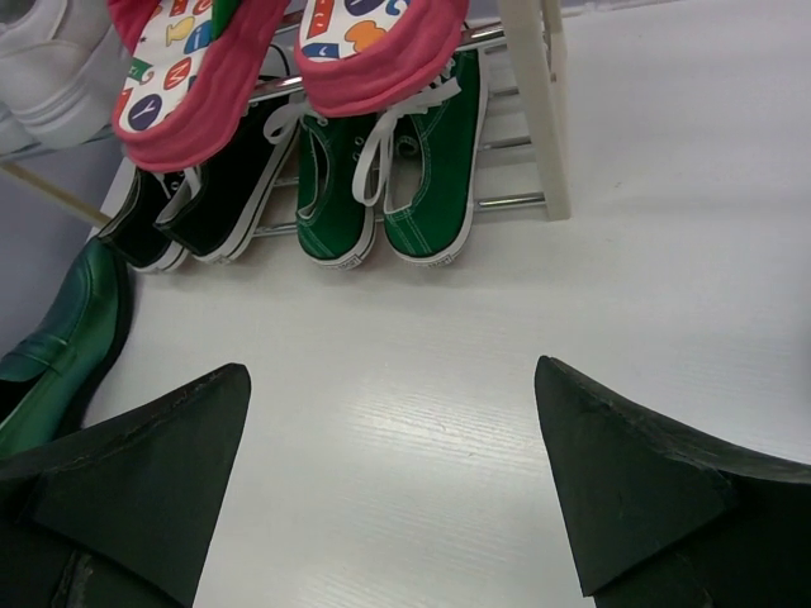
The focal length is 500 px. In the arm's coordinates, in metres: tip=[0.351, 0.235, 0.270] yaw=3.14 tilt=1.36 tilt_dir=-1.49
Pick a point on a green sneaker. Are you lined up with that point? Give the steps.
Green sneaker: pixel (432, 129)
Spot straight below the gripper: (532, 478)
Offset right in the image ≈ -0.028 m
Offset up in the image ≈ 0.246 m
Image right, in the arm's axes = (cos(yaw), sin(yaw)) = (cos(3.14), sin(3.14)) = (-1.000, 0.002)
Image up, in the arm's axes = (-sin(yaw), cos(yaw)) = (-0.002, -1.000)
Move = offset right × image right + offset up × image up = -0.028 × (-1.000, 0.002) + 0.246 × (-0.002, -1.000) = (0.028, -0.246) m
New position = tip + move = (0.351, 0.235) + (0.028, -0.246) = (0.379, -0.011) m
Distance to move = √(0.028² + (-0.246)²) = 0.248 m
Lined up (within 0.02 m)? 0.248 ≥ 0.02, so no
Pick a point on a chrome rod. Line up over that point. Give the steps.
Chrome rod: pixel (534, 199)
Spot straight below the gripper: (532, 478)
Offset right in the image ≈ 0.034 m
Offset up in the image ≈ 0.209 m
Image right, in the arm's axes = (cos(yaw), sin(yaw)) = (cos(3.14), sin(3.14)) = (-1.000, 0.002)
Image up, in the arm's axes = (-sin(yaw), cos(yaw)) = (-0.002, -1.000)
Move = offset right × image right + offset up × image up = 0.034 × (-1.000, 0.002) + 0.209 × (-0.002, -1.000) = (-0.034, -0.209) m
New position = tip + move = (0.351, 0.235) + (-0.034, -0.209) = (0.317, 0.026) m
Distance to move = √((-0.034)² + (-0.209)²) = 0.212 m
Lined up before the move (within 0.02 m)? 0.212 ≥ 0.02, so no
